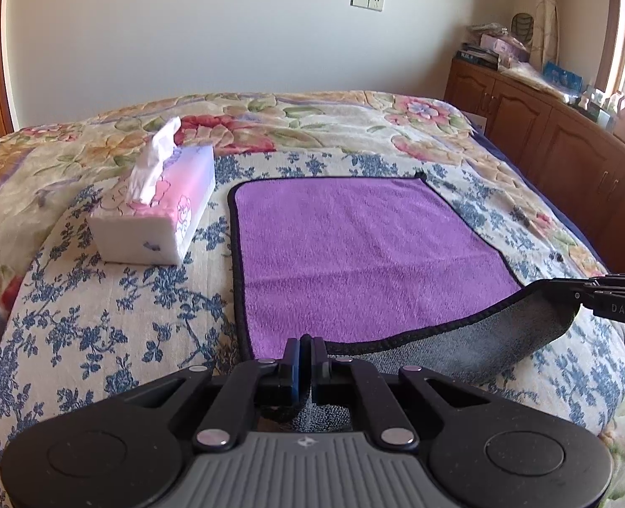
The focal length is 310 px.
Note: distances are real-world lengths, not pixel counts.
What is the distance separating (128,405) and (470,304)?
269mm

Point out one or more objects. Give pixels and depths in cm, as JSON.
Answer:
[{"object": "tissue box", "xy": [157, 213], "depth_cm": 22.8}, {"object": "bed", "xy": [95, 318], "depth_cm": 20.4}]

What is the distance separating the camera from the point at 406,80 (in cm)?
150.1

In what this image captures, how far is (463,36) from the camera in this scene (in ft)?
4.346

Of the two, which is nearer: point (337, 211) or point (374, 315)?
point (374, 315)

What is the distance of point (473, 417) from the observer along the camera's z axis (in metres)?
0.061

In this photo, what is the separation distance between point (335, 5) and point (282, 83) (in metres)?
0.502

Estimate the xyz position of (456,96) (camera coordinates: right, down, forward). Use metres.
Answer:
(0.822, -0.917, 1.491)

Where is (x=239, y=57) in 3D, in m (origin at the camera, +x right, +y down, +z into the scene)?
(-0.341, -0.954, 1.259)

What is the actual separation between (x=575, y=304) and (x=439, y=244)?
0.161m

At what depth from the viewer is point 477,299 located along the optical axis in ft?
0.851

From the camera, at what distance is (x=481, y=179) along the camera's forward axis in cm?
53.8

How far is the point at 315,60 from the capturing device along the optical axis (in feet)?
4.436

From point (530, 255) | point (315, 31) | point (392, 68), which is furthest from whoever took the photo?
point (392, 68)

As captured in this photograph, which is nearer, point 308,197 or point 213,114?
point 308,197

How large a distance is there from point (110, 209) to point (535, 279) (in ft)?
1.479

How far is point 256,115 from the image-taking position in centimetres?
66.1

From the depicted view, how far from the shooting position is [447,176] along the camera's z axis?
19.28 inches
